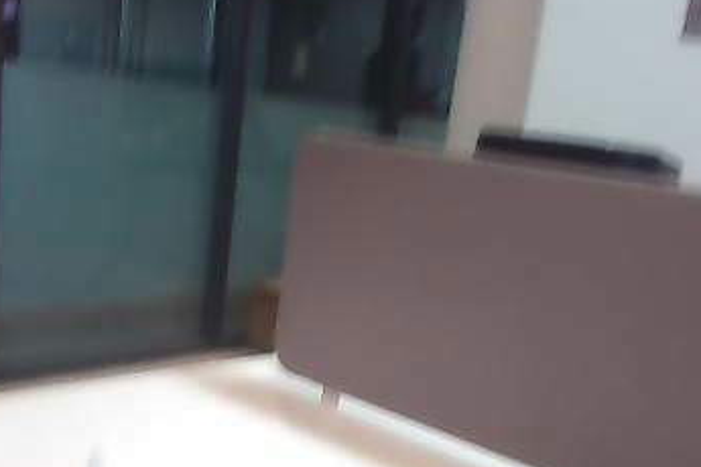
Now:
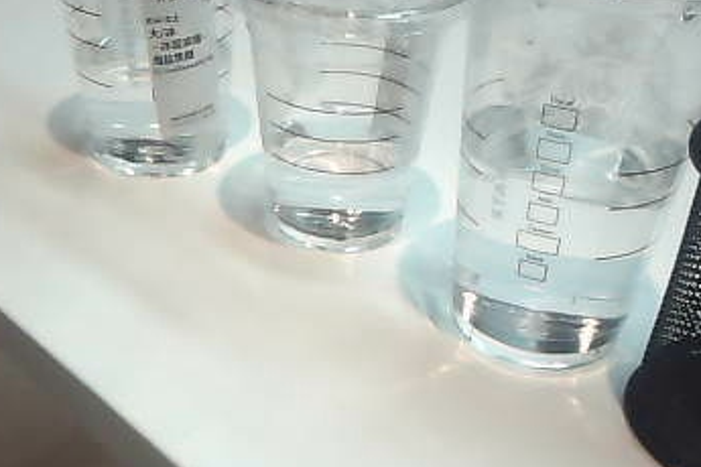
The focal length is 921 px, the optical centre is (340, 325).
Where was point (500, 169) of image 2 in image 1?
out of view
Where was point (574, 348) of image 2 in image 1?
out of view
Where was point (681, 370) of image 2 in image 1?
out of view
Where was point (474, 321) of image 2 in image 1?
out of view
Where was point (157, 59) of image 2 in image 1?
out of view
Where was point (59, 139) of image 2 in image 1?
out of view
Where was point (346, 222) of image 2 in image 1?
out of view
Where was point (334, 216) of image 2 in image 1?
out of view
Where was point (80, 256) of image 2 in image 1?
out of view
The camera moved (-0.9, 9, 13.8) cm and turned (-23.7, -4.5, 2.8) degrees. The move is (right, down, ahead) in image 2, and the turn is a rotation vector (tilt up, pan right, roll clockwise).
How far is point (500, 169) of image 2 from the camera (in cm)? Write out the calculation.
Match in image 1: out of view, so can't triangulate
Depth ≈ 29.5 cm
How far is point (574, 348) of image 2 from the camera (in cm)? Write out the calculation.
Match in image 1: out of view, so can't triangulate
Depth ≈ 32.8 cm
